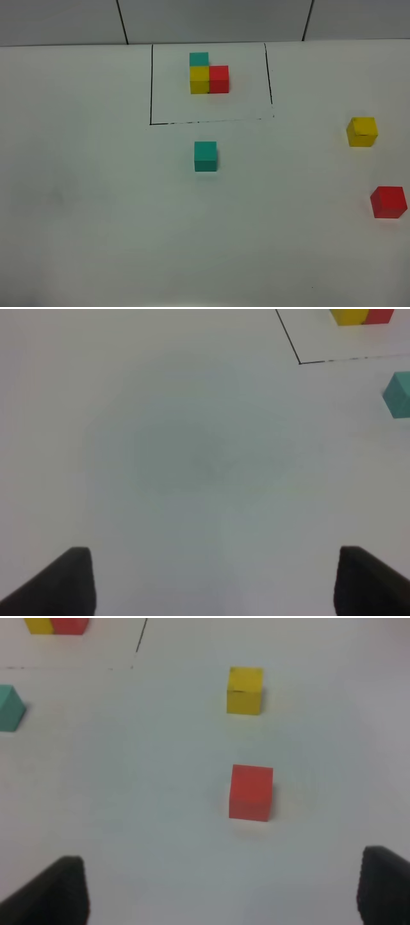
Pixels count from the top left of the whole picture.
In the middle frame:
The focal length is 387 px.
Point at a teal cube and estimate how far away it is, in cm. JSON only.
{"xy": [399, 394], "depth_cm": 46.2}
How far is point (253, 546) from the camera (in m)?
0.365
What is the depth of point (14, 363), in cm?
51.0
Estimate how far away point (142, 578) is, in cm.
34.2
